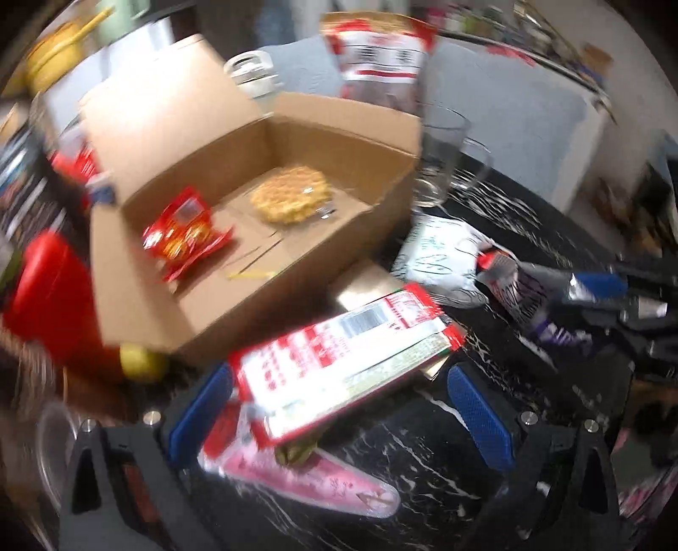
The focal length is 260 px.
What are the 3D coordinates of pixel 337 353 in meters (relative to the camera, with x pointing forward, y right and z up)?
(0.139, 0.000, -0.036)

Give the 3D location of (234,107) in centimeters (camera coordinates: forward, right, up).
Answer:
(26.9, -14.0, 24.3)

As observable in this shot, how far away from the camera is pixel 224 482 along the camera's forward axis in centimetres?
14.1

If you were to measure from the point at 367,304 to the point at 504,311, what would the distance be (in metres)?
0.139

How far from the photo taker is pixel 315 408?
0.399ft

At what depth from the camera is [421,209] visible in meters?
0.286

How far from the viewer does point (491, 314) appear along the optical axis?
0.670 ft

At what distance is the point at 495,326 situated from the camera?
198mm

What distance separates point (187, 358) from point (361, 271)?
13.2cm

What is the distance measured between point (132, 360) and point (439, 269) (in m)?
0.254

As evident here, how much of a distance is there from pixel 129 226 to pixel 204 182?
0.383 feet

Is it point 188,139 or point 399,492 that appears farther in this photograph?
point 188,139

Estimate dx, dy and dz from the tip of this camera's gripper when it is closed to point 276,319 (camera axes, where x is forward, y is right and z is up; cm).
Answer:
(2.5, -3.8, 1.5)

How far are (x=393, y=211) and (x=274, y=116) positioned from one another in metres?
0.239

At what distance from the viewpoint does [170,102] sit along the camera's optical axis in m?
0.227

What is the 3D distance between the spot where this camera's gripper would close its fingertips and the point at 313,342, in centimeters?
1.9

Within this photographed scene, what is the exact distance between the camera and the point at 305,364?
13.5 cm

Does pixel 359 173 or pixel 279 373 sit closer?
pixel 279 373

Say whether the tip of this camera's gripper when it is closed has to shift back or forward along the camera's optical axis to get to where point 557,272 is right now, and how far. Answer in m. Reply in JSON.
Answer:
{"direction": "back", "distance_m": 0.027}

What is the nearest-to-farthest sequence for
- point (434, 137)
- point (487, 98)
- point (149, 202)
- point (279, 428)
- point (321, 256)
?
1. point (279, 428)
2. point (321, 256)
3. point (434, 137)
4. point (149, 202)
5. point (487, 98)

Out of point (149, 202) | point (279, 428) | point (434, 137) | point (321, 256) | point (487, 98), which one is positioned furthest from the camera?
point (487, 98)

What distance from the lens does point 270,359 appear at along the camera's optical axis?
13.7 centimetres

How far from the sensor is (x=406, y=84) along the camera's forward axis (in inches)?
11.10

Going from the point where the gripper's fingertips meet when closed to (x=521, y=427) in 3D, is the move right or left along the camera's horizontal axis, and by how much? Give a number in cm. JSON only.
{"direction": "right", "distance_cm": 5.7}

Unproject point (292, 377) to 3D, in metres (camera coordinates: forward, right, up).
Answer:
(0.130, -0.024, -0.048)

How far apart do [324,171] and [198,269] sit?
0.193 metres
